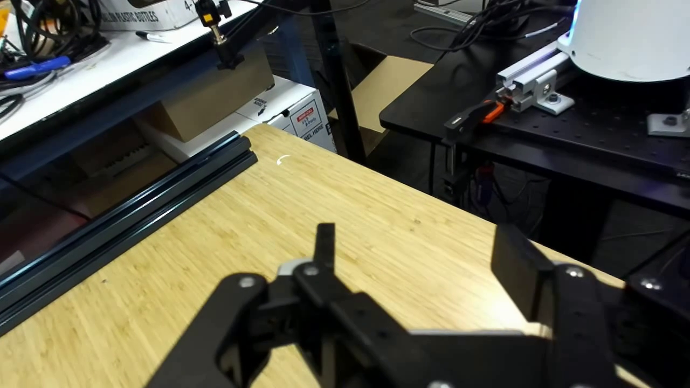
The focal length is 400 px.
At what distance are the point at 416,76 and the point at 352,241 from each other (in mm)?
1202

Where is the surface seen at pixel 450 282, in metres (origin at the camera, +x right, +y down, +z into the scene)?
(0.106, 0.086, 0.394)

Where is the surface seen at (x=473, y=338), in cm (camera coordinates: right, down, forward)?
(3.1, 3.4, 9.5)

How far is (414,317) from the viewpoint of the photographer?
37.2 cm

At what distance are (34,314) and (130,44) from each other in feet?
1.75

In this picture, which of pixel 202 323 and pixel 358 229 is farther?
pixel 358 229

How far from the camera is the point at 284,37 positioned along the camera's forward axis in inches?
34.34

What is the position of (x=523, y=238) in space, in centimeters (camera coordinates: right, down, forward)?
(6.5, 1.5, 14.5)

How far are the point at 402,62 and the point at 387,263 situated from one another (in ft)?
4.38

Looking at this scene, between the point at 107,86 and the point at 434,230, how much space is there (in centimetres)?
57.6

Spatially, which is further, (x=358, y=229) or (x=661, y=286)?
(x=358, y=229)

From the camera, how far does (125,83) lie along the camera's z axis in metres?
0.67

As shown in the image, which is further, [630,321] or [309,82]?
[309,82]

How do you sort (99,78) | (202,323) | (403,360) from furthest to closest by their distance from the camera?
(99,78) → (202,323) → (403,360)

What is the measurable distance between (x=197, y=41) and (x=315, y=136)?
13.23 inches

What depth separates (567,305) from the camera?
97 millimetres

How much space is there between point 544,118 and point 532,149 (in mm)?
53

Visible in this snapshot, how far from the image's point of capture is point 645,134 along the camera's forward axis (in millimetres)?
464

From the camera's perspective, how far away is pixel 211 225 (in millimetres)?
528

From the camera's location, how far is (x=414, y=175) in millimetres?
1597

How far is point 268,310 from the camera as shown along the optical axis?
0.367 feet

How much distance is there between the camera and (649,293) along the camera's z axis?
109mm

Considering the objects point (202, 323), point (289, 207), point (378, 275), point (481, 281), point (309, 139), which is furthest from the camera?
point (309, 139)
